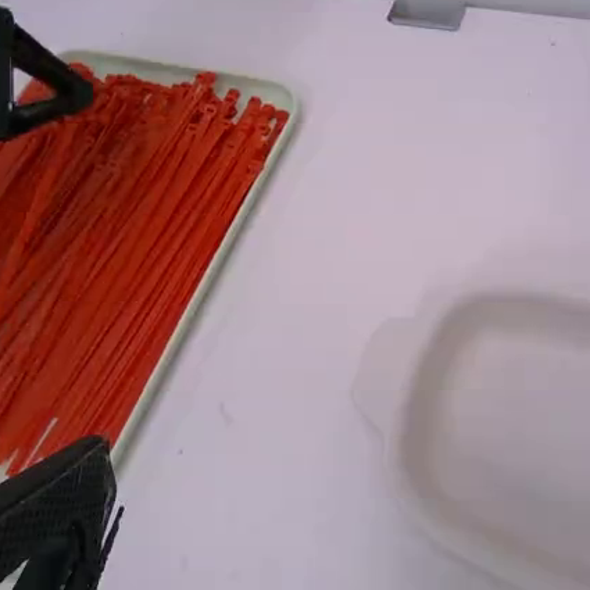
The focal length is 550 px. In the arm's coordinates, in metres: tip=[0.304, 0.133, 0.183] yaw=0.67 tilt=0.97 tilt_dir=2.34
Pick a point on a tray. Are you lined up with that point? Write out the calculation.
Tray: pixel (270, 93)
Spot straight below the gripper: (434, 525)
Gap right in the picture ≈ -0.116 m
Gap up in the picture ≈ 0.323 m
Picture right, in the arm's axes = (cos(yaw), sin(yaw)) = (cos(0.67), sin(0.67)) = (0.784, 0.621)
Picture up, in the arm's axes = (-sin(yaw), cos(yaw)) = (-0.621, 0.784)
Move = gap right * picture right + gap up * picture up = -0.116 * (0.784, 0.621) + 0.323 * (-0.621, 0.784) = (-0.292, 0.181) m
Goal = tip + move = (0.304, 0.133) + (-0.292, 0.181) = (0.012, 0.314) m
Length of the move = sqrt((-0.292)^2 + 0.181^2) = 0.344 m
Lined up (within 0.02 m)? 0.344 >= 0.02, so no
